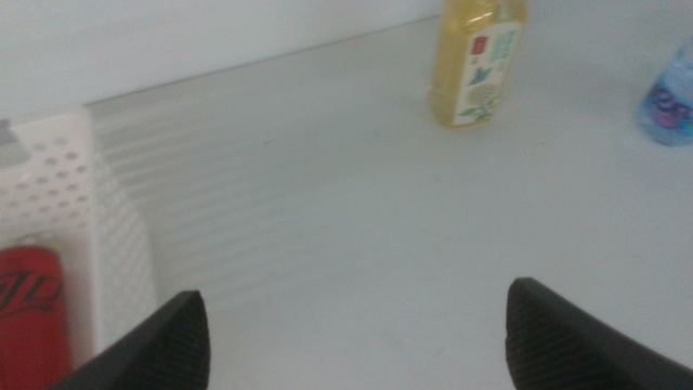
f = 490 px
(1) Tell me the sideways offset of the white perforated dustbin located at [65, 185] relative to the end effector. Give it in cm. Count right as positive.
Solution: -22.2
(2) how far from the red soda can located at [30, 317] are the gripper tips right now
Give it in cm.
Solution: 31.8
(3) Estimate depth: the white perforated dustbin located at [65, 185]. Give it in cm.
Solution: 38.4
